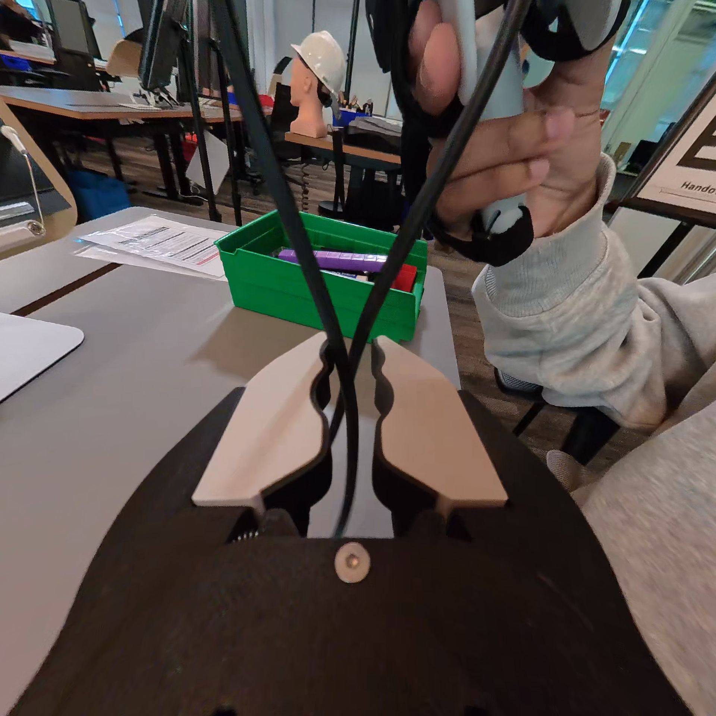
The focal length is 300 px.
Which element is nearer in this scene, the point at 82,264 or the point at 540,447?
the point at 82,264

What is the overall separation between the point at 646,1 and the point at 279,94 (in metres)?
4.438

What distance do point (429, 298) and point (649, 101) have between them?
14.578ft

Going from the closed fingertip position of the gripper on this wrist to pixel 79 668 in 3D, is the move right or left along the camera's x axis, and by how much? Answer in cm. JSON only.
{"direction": "left", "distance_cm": 3.7}

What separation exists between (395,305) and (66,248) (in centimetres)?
59.0

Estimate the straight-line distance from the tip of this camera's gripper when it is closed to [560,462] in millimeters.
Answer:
393

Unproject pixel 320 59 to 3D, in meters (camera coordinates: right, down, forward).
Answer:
(-0.169, -1.335, 1.345)

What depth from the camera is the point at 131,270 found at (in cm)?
50.7

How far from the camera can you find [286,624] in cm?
4.3

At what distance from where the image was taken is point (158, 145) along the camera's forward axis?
8.239ft

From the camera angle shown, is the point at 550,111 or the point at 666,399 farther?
the point at 666,399

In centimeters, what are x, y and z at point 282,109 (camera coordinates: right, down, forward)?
(-71.9, -238.1, 287.3)

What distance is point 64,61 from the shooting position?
91.09 inches

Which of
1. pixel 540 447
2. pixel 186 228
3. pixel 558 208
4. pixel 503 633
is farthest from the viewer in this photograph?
pixel 540 447

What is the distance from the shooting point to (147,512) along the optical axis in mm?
61

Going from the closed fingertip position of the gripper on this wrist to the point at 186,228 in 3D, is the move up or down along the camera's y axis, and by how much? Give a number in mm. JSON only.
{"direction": "up", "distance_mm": 277}

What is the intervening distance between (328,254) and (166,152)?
121.51 inches

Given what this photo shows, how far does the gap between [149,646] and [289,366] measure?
0.073m

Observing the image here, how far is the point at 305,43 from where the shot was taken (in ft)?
4.388

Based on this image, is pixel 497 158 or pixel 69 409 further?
pixel 69 409

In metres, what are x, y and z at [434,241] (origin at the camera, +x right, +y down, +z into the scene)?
(0.759, -1.151, 2.977)

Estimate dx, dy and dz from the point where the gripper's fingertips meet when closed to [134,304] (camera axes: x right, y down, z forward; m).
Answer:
(-0.326, -0.069, 0.295)

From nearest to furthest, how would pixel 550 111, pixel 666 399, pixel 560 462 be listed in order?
pixel 550 111
pixel 666 399
pixel 560 462

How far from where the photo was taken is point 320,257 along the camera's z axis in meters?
0.481

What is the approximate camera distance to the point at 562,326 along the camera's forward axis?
23.3cm

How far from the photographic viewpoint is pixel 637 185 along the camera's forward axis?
660 mm

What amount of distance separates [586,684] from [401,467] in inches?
1.59
